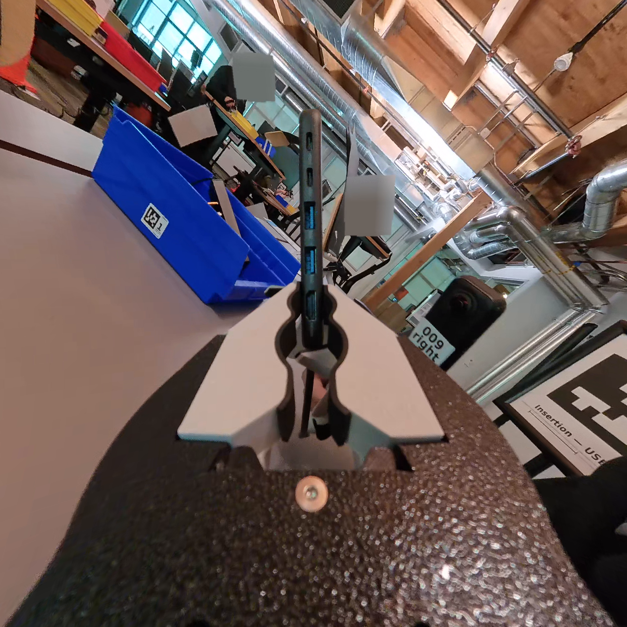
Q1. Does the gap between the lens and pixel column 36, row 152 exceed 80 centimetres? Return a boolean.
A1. false

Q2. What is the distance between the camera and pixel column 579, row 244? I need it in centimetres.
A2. approx. 317.4 centimetres

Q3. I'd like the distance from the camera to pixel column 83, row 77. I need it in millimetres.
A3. approx. 1754 millimetres

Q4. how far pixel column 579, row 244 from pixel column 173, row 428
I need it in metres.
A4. approx. 4.576 metres

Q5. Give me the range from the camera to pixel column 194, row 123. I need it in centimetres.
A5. approx. 277.8 centimetres

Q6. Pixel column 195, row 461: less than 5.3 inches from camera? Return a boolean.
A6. true

